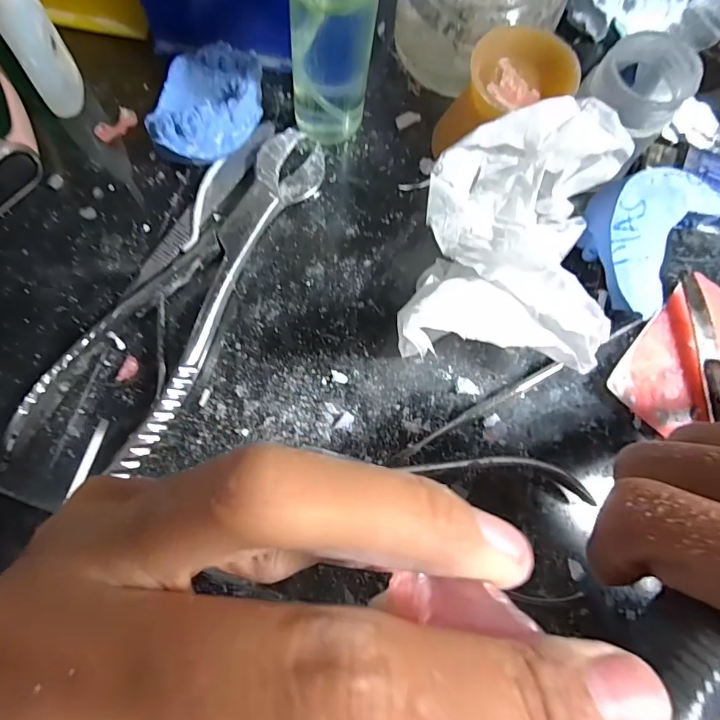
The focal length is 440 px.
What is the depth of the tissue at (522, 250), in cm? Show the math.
Edges: (581, 98), (581, 374)
Real size ~ 11.5 cm
Size in pixels = 374 - 98 = 276 px
Depth = focal length * real size / size in pixels = 440 * 11.5 / 276 = 18.3 cm
